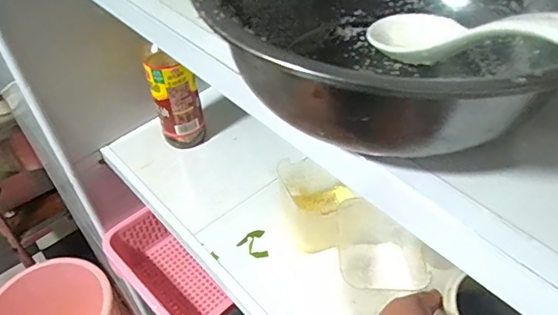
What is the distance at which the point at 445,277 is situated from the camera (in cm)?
43.6

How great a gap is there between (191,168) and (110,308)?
2.890 feet

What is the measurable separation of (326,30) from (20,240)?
1342 mm

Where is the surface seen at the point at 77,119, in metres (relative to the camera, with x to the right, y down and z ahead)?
(-0.362, -0.069, 0.829)

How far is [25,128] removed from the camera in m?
1.185

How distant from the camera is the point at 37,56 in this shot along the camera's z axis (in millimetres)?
692

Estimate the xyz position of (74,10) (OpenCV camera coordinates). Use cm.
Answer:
(-27.8, -19.9, 62.8)

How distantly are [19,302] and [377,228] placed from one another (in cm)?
113.0

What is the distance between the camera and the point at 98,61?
2.443 feet

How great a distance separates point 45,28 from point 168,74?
0.676 feet

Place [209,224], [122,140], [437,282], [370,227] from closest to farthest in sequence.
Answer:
[437,282]
[370,227]
[209,224]
[122,140]

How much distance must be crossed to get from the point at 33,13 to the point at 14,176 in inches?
33.50

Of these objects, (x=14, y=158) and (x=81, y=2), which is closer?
(x=81, y=2)

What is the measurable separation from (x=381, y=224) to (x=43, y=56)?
54.8 centimetres

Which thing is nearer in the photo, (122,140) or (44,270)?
(122,140)

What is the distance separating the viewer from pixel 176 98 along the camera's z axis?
608 mm

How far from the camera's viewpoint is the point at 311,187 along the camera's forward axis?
58.9cm

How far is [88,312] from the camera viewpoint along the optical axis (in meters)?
1.323

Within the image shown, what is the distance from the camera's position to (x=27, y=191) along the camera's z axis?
134.8 cm

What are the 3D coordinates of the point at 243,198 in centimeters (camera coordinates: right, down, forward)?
(-4.8, 5.4, 61.2)

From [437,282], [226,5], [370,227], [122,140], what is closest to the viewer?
[226,5]

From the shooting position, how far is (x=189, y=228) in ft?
1.896

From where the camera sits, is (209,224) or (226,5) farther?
(209,224)
